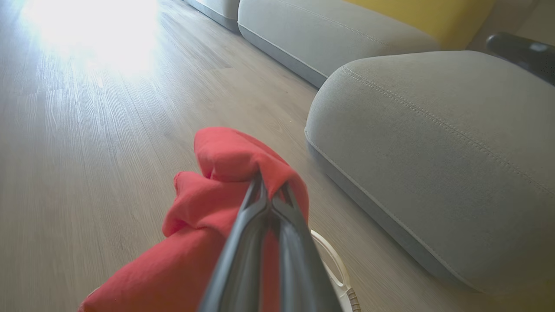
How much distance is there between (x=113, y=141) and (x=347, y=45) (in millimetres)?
945

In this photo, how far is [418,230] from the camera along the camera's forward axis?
1.435 feet

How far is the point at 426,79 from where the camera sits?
44.3cm

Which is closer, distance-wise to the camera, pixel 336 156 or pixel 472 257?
pixel 472 257

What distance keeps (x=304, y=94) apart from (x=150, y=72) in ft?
2.484

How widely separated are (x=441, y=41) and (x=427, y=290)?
1.143 m

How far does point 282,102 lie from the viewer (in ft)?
3.297

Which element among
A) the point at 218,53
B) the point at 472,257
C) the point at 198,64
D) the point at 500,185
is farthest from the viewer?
the point at 218,53

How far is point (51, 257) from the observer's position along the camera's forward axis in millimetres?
411

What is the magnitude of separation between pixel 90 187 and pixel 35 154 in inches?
8.92

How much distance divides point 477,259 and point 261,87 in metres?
0.980

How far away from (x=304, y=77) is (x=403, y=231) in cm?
94.7

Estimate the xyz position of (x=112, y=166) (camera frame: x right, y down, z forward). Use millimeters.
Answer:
(-464, 46, 595)

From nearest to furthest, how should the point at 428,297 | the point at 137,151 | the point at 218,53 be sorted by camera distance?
1. the point at 428,297
2. the point at 137,151
3. the point at 218,53

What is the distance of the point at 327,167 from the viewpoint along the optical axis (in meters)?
0.617

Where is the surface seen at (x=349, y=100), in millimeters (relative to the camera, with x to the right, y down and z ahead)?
(171, -117, 490)

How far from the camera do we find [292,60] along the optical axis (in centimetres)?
117.7

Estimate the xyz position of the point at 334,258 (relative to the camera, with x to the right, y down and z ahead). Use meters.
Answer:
(0.093, 0.171, 0.334)

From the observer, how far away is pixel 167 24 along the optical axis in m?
1.567

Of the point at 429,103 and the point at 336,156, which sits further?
the point at 336,156

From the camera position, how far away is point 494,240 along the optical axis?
334 millimetres

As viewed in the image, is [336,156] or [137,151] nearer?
[336,156]

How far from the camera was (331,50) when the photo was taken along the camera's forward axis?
0.959 metres
